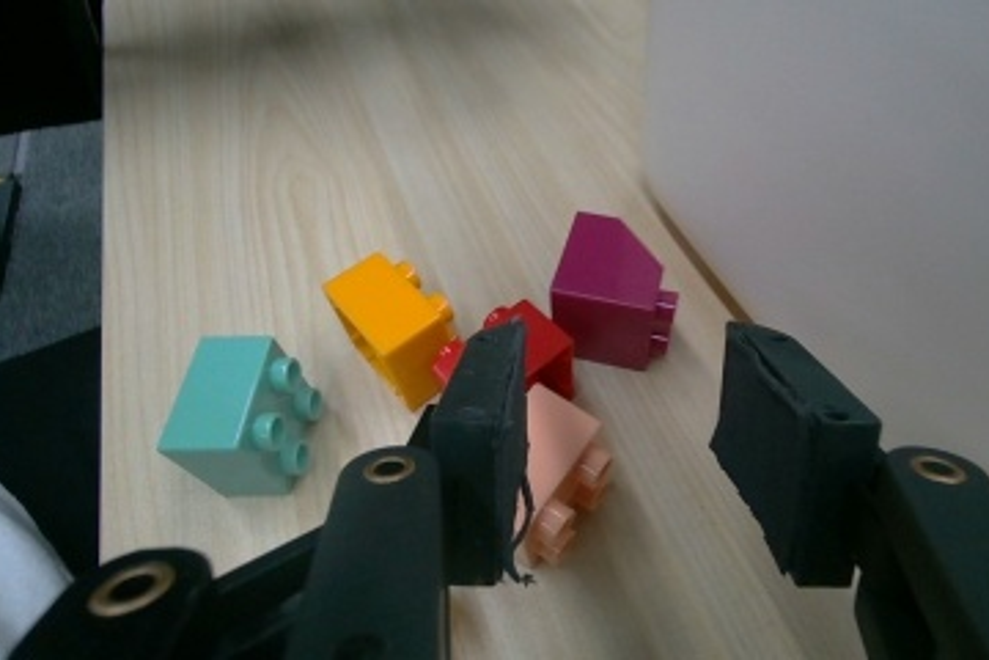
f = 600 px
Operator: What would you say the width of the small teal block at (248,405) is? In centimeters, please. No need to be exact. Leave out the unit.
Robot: 3
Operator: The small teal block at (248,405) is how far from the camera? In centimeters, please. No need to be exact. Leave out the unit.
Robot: 14
